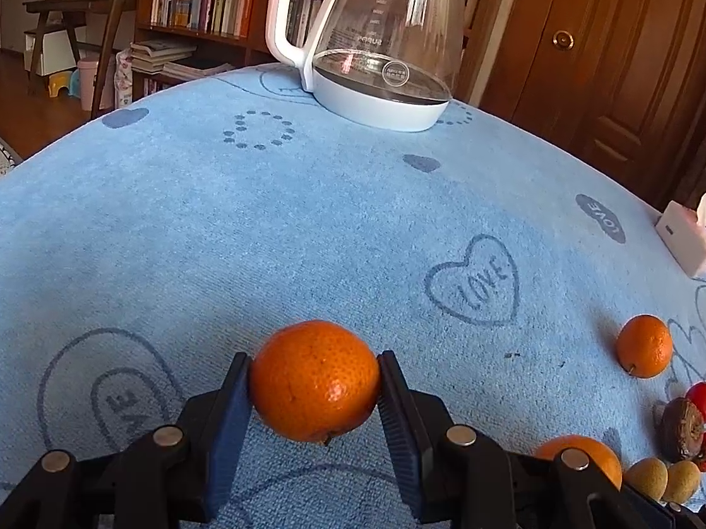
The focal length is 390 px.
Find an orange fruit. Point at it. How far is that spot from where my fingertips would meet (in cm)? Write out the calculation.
Where the fingertips would meet: at (313, 364), depth ≈ 13.1 cm
Orange fruit: at (312, 380), depth ≈ 9.8 cm
Ahead = object depth - fingertip depth = 9.8 - 13.1 = -3.3 cm
Right of the fingertips ≈ 0.0 cm
Down from the fingertips ≈ -0.4 cm
Distance = √(ahead² + right² + down²) = √((-3.3)² + 0.0² + (-0.4)²) = 3.3 cm
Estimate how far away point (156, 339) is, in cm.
14.6
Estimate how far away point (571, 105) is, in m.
1.035
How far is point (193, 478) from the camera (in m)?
0.068
